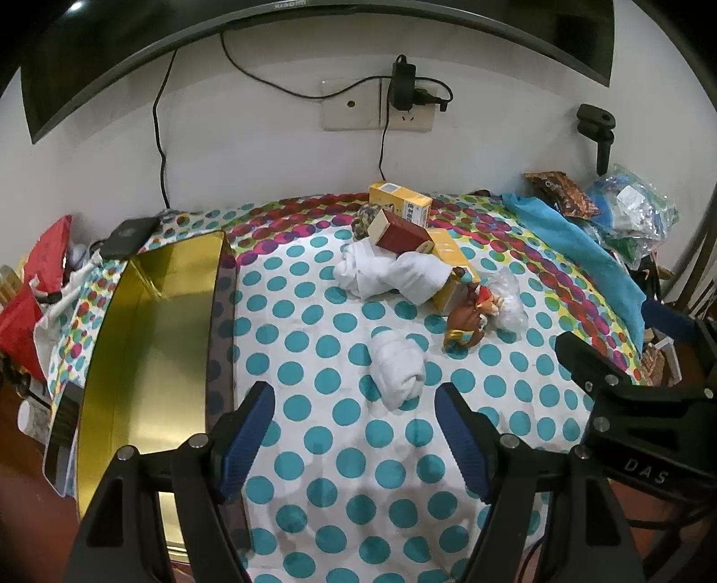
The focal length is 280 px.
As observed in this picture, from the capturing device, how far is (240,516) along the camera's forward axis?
156 millimetres

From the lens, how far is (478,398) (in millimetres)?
225

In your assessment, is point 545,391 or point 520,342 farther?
point 520,342

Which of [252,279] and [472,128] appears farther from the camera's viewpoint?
[472,128]

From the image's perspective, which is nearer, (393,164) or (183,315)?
(183,315)

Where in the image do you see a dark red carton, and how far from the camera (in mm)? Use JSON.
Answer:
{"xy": [400, 233], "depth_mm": 256}

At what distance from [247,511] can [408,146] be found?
51.4 centimetres

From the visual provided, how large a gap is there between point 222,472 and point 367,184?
1.528ft

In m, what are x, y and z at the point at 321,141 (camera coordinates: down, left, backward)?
(-0.264, 0.051, -0.372)

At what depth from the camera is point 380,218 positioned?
0.258 metres

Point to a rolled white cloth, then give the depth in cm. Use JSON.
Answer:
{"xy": [399, 369], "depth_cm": 20.0}

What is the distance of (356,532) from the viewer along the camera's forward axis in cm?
15.8

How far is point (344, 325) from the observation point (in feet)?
0.909

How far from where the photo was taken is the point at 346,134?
36.6 centimetres

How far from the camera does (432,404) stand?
0.734ft

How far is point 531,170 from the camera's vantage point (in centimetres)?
41.2

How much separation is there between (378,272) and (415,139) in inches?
10.67

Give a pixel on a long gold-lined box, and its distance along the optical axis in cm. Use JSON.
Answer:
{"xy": [152, 350], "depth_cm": 25.1}

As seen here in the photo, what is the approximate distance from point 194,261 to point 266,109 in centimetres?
25.0

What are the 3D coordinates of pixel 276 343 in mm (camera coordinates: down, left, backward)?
(33, 78, -266)
